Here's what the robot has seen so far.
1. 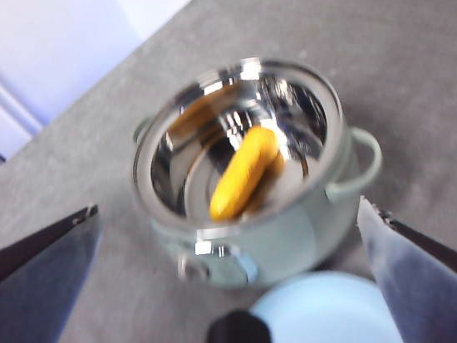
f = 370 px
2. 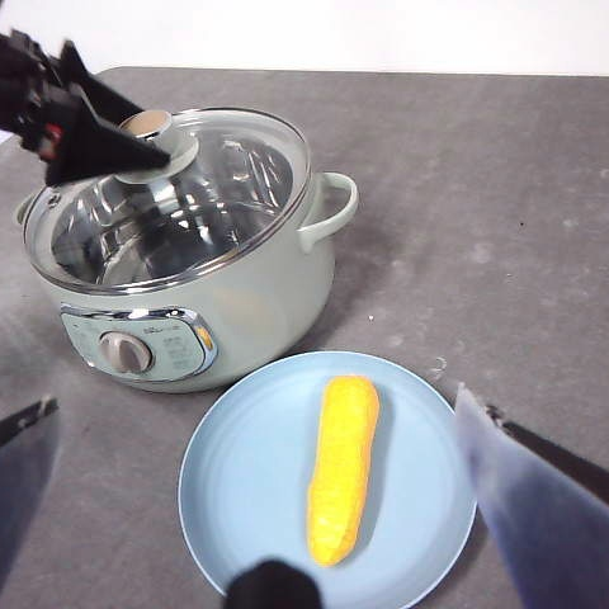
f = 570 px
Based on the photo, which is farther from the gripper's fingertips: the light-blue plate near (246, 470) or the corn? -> light-blue plate
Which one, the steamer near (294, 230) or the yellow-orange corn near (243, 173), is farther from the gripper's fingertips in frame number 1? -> yellow-orange corn
